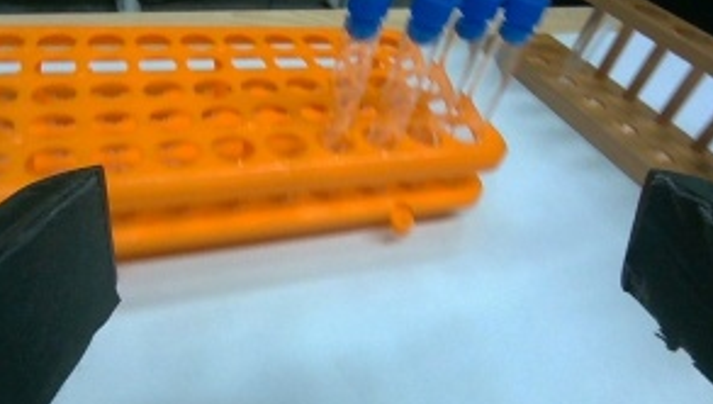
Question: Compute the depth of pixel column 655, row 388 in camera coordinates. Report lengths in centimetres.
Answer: 23.6

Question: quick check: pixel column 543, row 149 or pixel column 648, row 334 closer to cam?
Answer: pixel column 648, row 334

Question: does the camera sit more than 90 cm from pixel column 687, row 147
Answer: nope

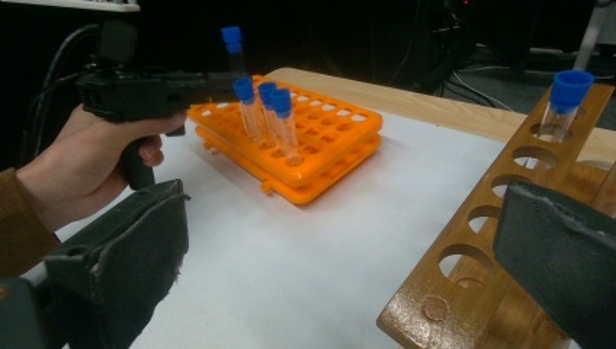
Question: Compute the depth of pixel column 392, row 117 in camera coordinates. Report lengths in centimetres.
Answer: 40.2

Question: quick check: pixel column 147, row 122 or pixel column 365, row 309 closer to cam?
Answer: pixel column 365, row 309

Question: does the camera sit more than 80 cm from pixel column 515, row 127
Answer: nope

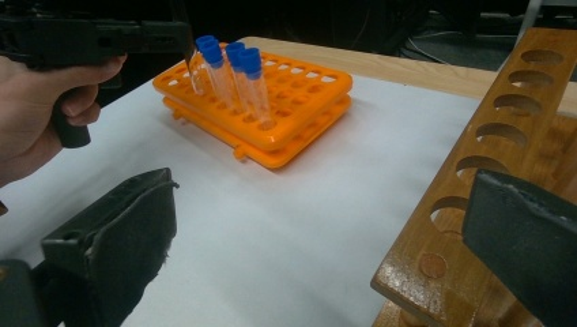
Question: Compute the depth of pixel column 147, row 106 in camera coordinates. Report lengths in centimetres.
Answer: 44.6

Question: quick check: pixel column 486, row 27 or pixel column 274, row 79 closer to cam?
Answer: pixel column 274, row 79

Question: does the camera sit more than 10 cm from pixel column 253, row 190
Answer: yep

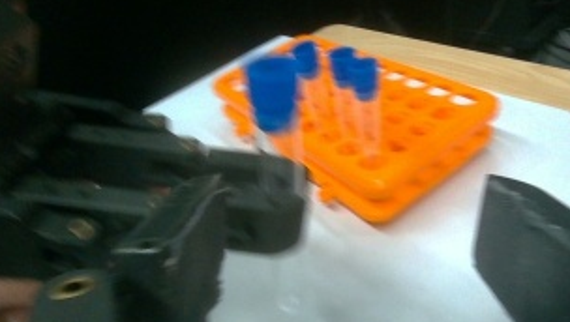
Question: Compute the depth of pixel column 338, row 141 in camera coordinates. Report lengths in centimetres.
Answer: 28.3

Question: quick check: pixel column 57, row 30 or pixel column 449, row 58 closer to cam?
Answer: pixel column 449, row 58

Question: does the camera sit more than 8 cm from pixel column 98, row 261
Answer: yep

